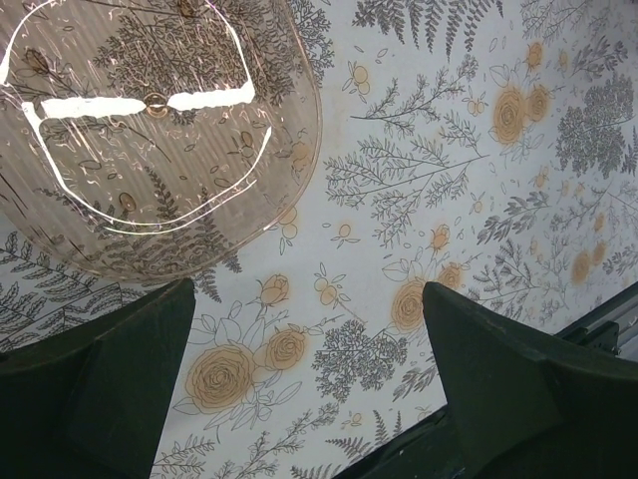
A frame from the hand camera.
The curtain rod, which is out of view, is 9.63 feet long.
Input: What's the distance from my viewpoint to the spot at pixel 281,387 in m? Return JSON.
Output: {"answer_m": 0.242}
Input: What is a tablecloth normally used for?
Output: Covering and protecting a table
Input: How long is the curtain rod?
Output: The curtain rod is 9.63 feet long.
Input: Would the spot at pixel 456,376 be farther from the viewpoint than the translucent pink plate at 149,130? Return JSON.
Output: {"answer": false}
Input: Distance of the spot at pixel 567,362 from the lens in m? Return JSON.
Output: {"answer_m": 0.072}
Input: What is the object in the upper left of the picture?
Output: It is a translucent, pinkish-brown plate or shallow dish with rounded edges.
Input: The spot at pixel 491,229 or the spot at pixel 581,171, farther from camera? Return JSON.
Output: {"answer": "spot at pixel 581,171"}
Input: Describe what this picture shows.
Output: A see-through, pinkish-brown dish reflecting bright light sits on a pale surface printed with ferns and orange-tinted flowers, with two dark gripper fingers at the bottom.
